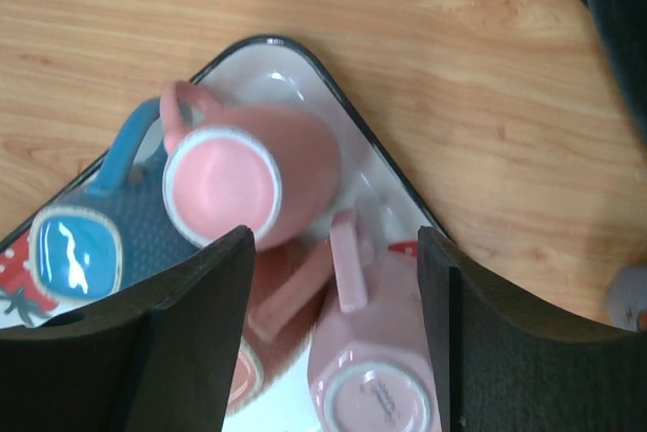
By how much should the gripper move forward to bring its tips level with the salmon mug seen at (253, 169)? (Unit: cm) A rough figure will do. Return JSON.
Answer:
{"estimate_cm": 5}
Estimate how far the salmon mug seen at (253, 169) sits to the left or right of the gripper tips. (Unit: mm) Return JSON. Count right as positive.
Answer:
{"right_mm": -38}
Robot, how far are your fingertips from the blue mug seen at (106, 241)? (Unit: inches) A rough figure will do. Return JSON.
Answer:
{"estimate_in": 5}
